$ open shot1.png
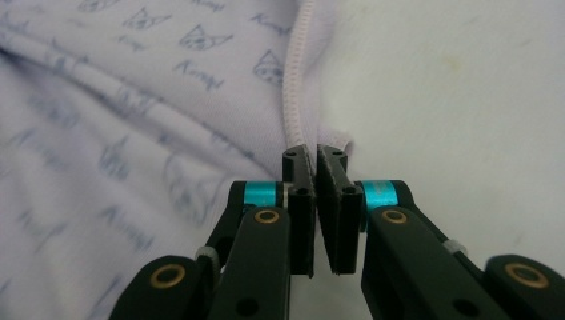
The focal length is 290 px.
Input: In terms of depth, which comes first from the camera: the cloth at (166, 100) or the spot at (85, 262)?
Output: The spot at (85, 262).
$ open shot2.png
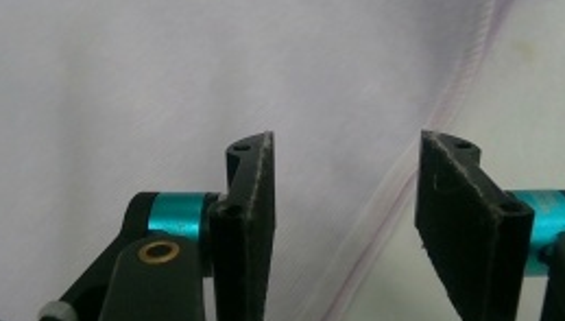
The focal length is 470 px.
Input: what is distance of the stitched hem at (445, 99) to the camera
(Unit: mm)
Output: 162 millimetres.
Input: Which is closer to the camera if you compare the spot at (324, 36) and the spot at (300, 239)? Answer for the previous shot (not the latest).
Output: The spot at (300, 239).
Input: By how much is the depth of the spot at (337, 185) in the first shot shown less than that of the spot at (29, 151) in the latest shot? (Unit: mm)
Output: 96 millimetres.
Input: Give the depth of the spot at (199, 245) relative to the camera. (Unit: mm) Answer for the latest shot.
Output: 77 millimetres.
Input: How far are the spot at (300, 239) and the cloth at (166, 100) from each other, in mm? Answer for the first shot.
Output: 100 millimetres.
